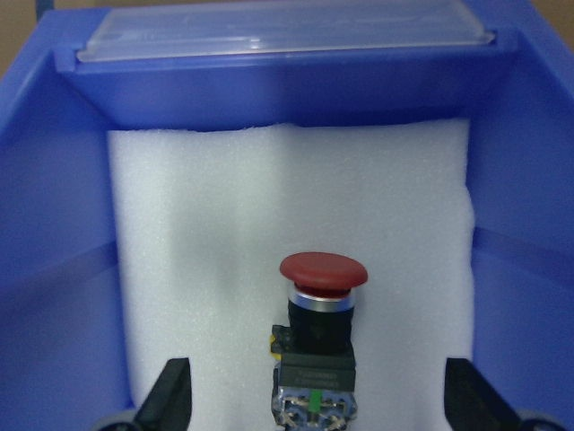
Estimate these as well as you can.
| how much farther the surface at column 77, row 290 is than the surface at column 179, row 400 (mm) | 37 |
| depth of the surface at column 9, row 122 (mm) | 133 |
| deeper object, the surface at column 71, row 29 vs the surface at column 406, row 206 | surface at column 406, row 206 |
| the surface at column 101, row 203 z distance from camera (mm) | 189 |
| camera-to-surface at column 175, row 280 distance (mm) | 204 |
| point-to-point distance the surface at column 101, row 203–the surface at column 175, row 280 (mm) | 50 |
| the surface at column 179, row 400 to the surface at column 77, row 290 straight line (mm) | 69 |
